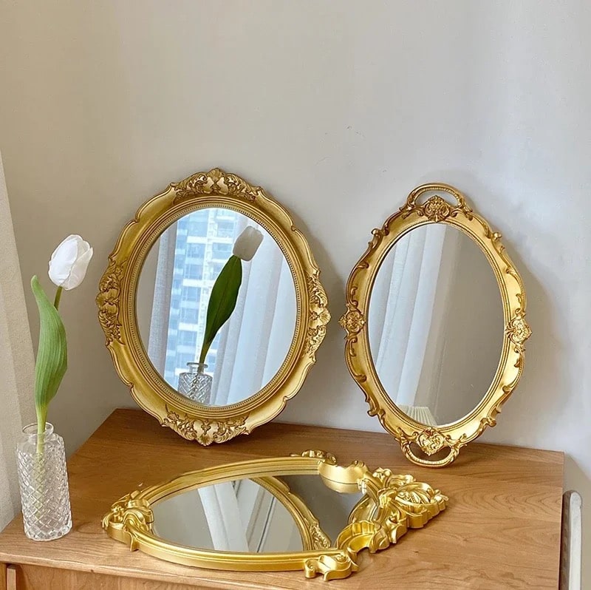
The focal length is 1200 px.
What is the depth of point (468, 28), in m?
1.546
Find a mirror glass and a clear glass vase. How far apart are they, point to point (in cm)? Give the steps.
Mirror glass: pixel (249, 515), depth: about 146.5 cm
Clear glass vase: pixel (43, 484), depth: about 143.0 cm
Offset in the image plane: about 24.9 cm
Depth offset = 146.5 - 143.0 = 3.5 cm
Straight-line distance = sqrt(offset in the image plane^2 + depth offset^2) = sqrt(24.9^2 + 3.5^2) = 25.1 cm
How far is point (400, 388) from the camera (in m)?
1.614
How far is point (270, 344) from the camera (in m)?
1.645
